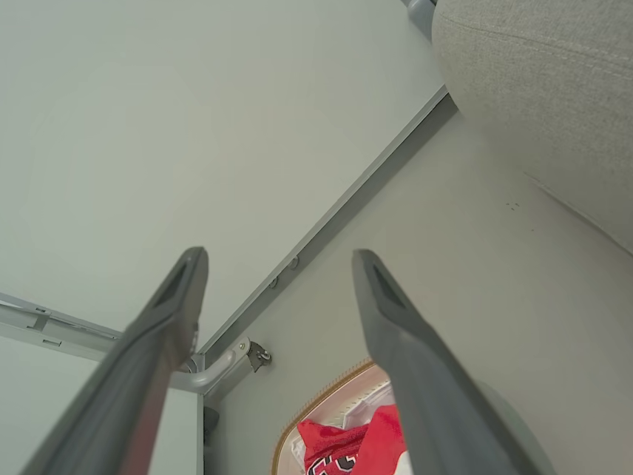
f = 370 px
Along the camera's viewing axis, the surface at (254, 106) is 63.8 cm out.
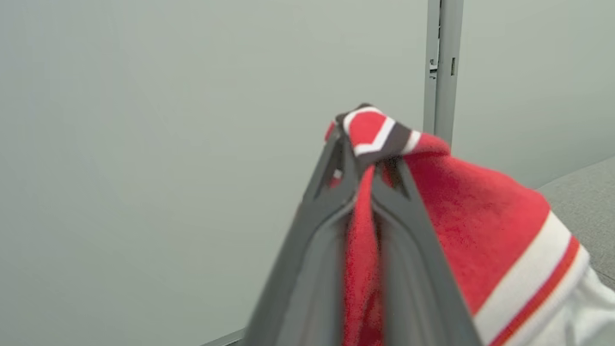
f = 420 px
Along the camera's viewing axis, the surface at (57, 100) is 50.4 cm out.
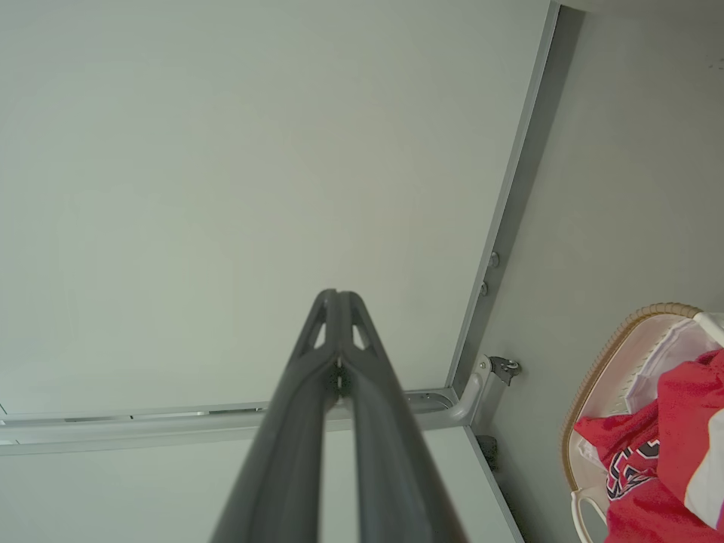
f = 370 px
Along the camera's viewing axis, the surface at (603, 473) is 49.0 cm out.
